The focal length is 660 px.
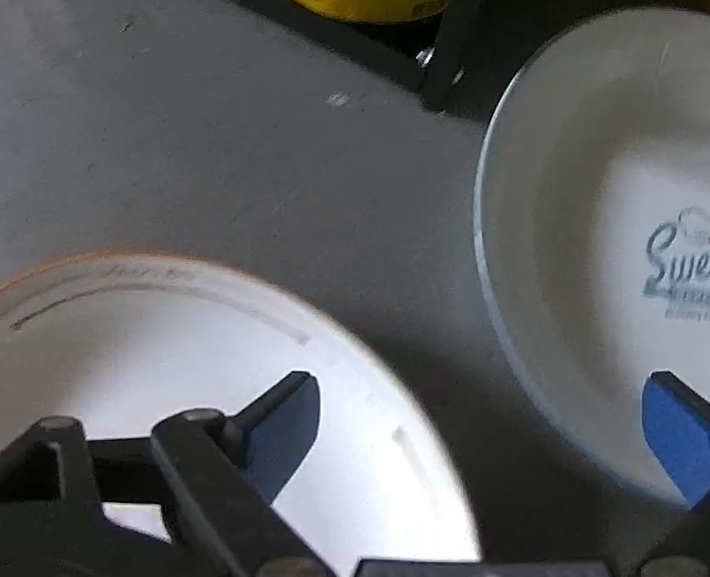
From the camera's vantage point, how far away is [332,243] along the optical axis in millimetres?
241

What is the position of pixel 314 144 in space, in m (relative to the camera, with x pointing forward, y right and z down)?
(0.249, -0.016, -0.054)

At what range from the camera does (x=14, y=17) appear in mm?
252

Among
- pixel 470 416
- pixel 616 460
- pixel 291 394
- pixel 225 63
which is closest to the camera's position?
pixel 291 394

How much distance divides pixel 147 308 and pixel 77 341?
2.9 centimetres

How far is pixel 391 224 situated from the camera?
0.800ft

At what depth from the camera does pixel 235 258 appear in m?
0.24

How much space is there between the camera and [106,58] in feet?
0.82

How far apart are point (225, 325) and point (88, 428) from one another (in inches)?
2.49

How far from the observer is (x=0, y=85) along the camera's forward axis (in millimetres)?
245

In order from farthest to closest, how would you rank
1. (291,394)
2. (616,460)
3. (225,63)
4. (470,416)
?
(225,63) > (470,416) > (616,460) > (291,394)

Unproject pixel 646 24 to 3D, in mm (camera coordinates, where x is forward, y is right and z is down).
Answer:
(233, 115, -106)

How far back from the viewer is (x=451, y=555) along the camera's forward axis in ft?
0.62

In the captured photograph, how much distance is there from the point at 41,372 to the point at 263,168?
0.363 feet

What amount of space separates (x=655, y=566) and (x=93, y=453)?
0.08 m

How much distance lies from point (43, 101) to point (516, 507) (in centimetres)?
24.1

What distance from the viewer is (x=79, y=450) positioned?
0.09 m

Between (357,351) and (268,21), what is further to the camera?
(268,21)

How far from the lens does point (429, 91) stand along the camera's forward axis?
0.24m

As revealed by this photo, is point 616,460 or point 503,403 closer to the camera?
point 616,460

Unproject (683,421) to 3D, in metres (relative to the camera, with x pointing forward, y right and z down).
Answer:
(0.111, 0.060, 0.026)

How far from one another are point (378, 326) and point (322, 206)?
0.05 m
